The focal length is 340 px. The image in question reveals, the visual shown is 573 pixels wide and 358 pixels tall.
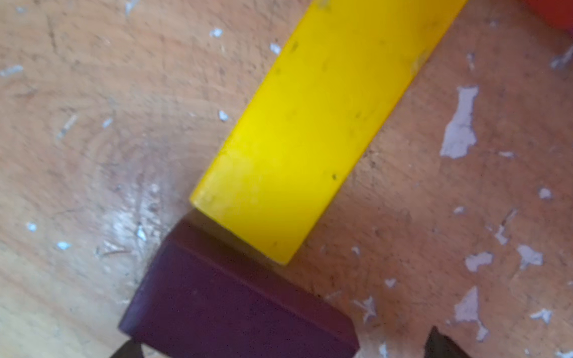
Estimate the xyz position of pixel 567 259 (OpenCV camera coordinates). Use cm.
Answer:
(8.9, 2.4, 10.8)

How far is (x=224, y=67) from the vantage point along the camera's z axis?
0.311 ft

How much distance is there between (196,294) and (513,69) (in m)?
0.107

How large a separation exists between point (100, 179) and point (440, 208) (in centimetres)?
10.2

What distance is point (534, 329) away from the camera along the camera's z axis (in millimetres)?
112

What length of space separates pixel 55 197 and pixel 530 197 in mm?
143

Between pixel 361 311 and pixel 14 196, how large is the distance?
10.9 cm

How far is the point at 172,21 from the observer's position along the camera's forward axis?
92 mm

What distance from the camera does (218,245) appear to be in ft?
0.327

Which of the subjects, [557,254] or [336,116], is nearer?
[336,116]

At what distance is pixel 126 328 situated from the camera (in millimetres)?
92

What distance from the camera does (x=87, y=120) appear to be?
0.096 m

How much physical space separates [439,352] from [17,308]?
12.4cm

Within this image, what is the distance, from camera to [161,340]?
93mm

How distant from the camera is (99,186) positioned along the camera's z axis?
0.100m

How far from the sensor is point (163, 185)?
0.100 metres

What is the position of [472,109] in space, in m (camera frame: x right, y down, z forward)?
(0.055, -0.019, 0.099)

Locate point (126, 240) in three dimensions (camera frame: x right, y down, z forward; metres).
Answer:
(-0.048, 0.017, 0.103)

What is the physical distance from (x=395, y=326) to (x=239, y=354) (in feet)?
0.165

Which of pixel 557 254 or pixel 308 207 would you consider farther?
pixel 557 254
